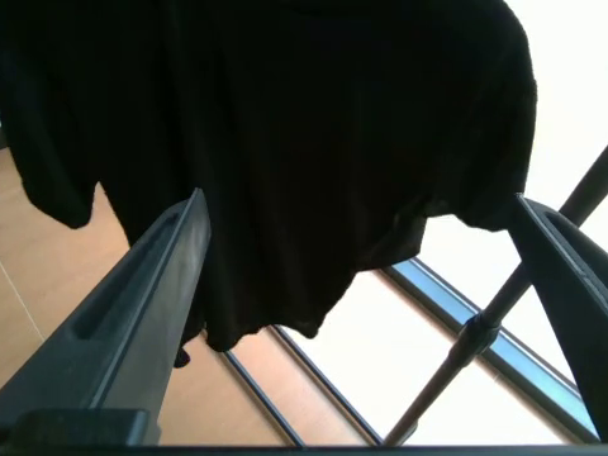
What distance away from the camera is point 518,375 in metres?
1.165

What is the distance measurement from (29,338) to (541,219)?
54.10 inches

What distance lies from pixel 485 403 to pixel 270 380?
621 mm

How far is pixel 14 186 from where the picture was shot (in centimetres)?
151.4

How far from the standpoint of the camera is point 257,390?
43.31 inches

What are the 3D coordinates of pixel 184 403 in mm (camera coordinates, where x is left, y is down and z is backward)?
(311, 459, -1086)

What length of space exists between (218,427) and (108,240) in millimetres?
715

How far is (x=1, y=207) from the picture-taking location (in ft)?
4.751

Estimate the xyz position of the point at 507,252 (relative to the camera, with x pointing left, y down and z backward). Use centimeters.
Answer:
(-64.9, 8.0, -127.2)

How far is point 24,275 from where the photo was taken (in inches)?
50.76

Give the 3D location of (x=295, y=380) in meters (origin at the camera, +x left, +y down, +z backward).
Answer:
(0.022, 0.427, -1.147)

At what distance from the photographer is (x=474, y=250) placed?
1.351 metres

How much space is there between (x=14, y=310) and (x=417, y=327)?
118.3cm

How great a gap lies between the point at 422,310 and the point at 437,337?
9.6 cm

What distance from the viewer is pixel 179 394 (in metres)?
1.098

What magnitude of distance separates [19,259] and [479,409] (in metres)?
1.461

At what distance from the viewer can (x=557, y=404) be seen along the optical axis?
1.104 m

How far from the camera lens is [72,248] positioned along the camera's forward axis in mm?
1359
